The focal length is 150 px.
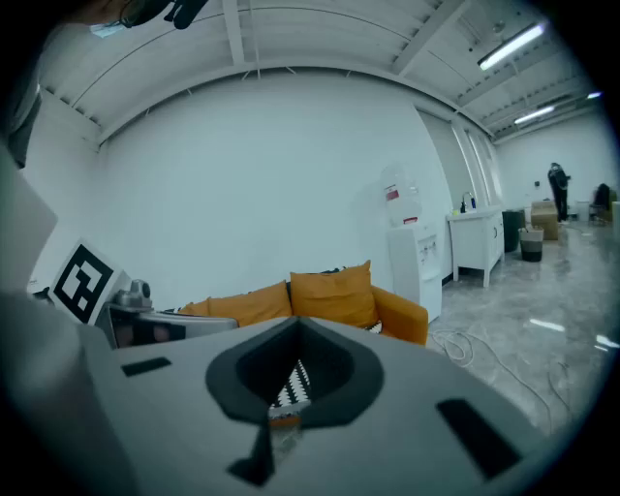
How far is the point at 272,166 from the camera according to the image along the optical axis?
3.370ft

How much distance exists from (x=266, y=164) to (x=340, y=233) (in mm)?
788

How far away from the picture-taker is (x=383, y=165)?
117.3 cm

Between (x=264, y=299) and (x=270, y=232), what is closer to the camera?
(x=264, y=299)

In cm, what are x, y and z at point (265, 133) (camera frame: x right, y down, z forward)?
(-33.3, -94.5, 101.0)

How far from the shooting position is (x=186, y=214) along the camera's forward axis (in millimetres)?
929

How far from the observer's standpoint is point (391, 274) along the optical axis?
1.163 metres

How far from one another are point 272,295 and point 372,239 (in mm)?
882

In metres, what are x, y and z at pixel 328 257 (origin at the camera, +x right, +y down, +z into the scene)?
(0.172, 0.078, 1.093)

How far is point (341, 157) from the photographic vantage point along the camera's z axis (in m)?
1.112

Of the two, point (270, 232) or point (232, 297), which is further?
point (270, 232)

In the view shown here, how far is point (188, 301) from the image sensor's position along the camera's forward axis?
3.055 feet

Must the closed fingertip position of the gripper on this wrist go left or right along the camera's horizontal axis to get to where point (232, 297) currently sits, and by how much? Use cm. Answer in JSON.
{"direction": "left", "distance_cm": 48.4}

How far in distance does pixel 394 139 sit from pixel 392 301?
63.11 inches

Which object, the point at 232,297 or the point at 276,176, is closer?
the point at 232,297

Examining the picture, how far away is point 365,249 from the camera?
1.134 m

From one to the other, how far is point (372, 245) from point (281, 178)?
0.898 m

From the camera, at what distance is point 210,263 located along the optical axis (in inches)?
38.06

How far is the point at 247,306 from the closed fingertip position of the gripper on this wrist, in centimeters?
83.6

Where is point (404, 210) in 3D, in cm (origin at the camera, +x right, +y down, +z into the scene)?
(74.5, -27.5, 96.9)

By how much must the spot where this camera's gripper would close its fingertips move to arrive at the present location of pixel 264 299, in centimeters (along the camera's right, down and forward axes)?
(-24.4, 27.0, 73.8)

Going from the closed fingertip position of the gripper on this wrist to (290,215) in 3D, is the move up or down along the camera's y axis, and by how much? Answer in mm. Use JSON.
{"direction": "up", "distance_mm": 284}

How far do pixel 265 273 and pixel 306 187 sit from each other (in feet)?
2.341

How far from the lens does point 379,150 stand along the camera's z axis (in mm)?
1172

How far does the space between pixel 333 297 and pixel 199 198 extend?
118.5 cm
